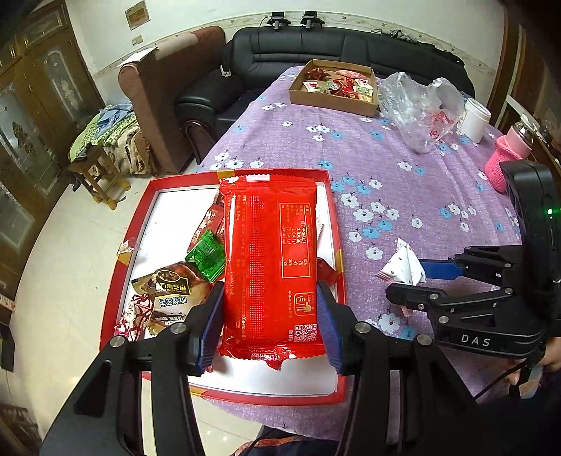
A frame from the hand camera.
quick one: x, y, z of the red snack packet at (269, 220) from the camera in cm? axes x forward, y left, z up.
12.1, 0.1, 0.6

